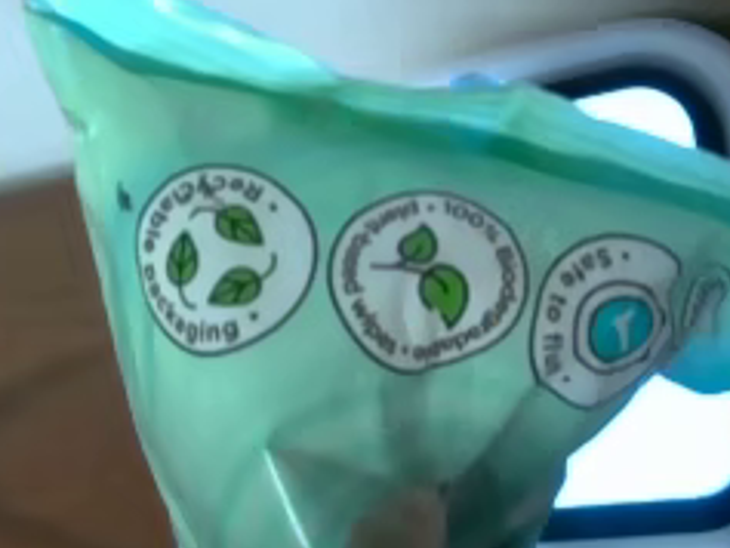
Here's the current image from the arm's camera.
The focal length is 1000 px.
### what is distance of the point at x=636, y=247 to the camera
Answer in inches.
4in.

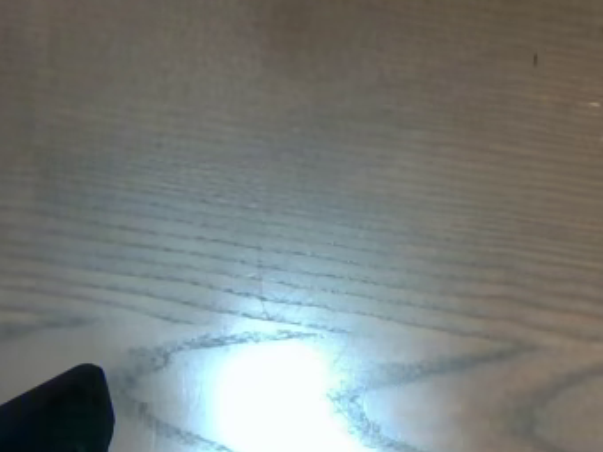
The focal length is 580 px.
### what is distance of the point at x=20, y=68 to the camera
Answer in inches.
10in.

